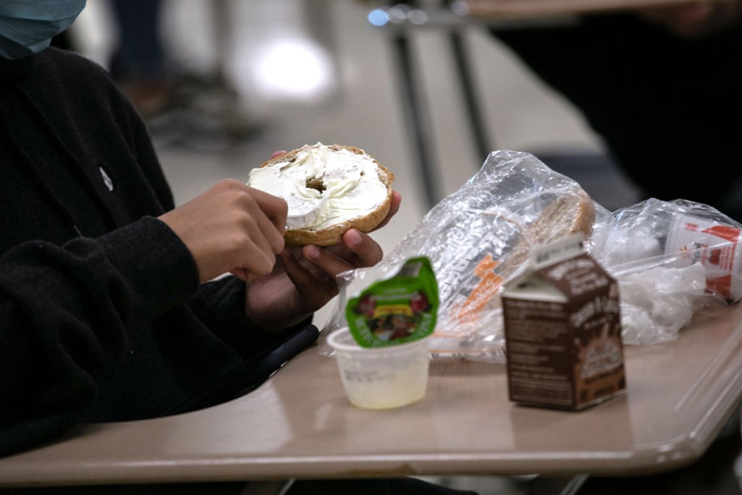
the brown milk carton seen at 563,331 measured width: 0.067 metres.
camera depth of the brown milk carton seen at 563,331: 0.854 metres.
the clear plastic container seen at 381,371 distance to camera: 0.900 metres.
